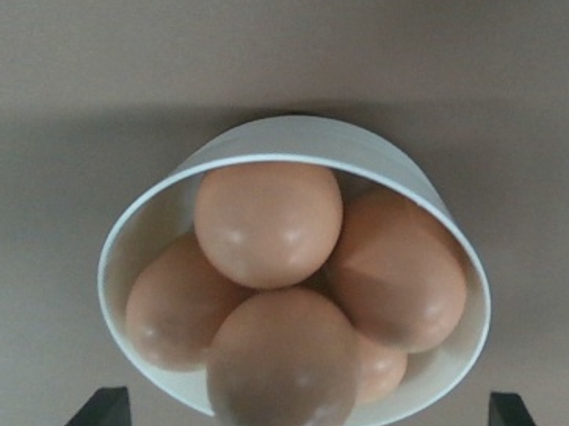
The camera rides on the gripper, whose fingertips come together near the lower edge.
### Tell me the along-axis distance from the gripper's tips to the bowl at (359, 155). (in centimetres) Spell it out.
One centimetre.

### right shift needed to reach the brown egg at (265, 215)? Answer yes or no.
No.

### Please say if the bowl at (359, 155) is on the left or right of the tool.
Right.

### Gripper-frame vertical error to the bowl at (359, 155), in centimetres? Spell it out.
Seven centimetres up.

